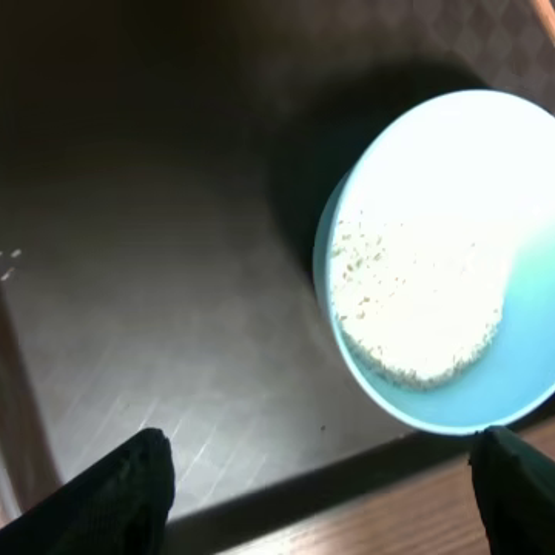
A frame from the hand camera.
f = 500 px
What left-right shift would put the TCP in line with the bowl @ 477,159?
Right by 62 millimeters.

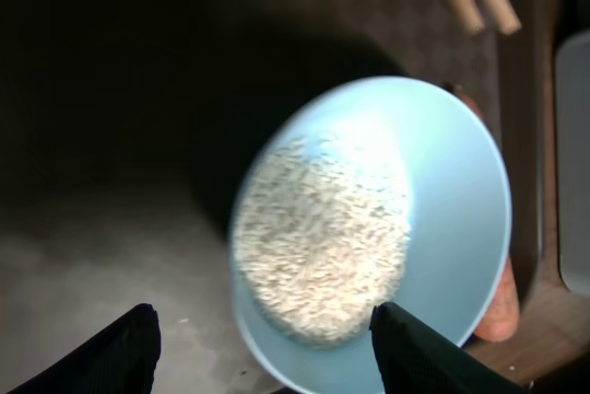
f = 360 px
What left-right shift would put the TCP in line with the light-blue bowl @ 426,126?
Right by 67 millimeters.

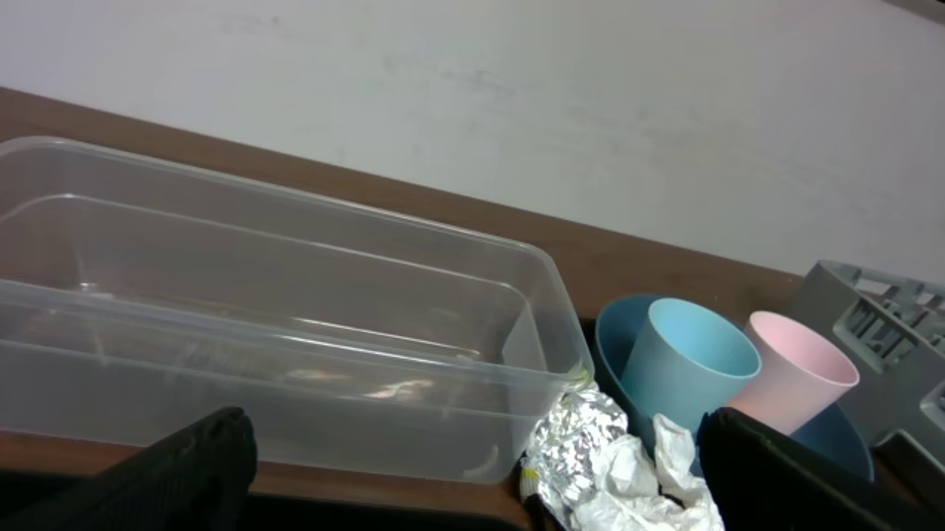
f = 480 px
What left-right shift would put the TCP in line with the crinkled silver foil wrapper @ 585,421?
Right by 67 millimeters.

